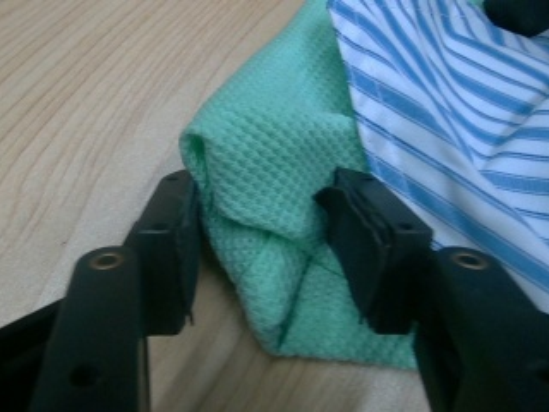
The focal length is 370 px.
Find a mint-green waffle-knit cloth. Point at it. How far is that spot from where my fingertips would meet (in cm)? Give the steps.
Where the fingertips would meet: pixel (273, 212), depth ≈ 11.2 cm
Mint-green waffle-knit cloth: pixel (268, 139), depth ≈ 8.8 cm
Ahead = object depth - fingertip depth = 8.8 - 11.2 = -2.4 cm
Right of the fingertips ≈ -0.3 cm
Down from the fingertips ≈ -1.8 cm
Distance = sqrt(ahead^2 + right^2 + down^2) = sqrt((-2.4)^2 + (-0.3)^2 + (-1.8)^2) = 3.0 cm
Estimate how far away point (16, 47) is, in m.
0.133
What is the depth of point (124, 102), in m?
0.127
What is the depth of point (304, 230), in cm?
9.3
